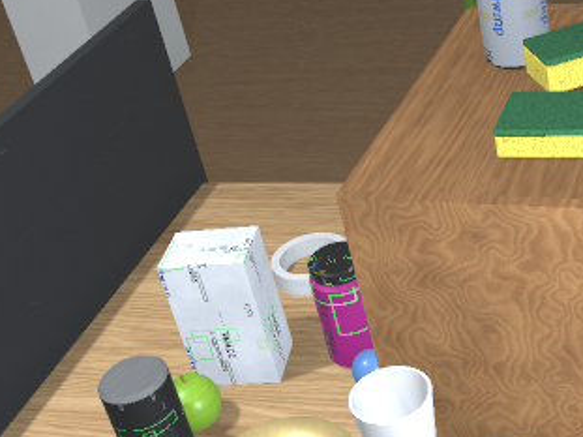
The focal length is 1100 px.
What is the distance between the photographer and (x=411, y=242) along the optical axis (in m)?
0.907

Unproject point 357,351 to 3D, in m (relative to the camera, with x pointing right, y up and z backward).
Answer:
(0.069, -0.139, -1.155)

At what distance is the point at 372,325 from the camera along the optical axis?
98.0 centimetres

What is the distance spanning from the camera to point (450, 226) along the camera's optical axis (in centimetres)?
88.0

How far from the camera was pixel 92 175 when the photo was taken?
4.481ft

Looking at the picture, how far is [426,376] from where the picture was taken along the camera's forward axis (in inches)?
37.94

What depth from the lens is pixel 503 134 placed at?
892 millimetres

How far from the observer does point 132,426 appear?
104.4 cm

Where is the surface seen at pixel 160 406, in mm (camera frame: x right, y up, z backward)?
(-119, -173, -1043)

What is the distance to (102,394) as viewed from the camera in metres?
1.045

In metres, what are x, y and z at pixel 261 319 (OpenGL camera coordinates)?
(-0.030, -0.104, -1.144)

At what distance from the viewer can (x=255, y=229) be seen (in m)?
1.150
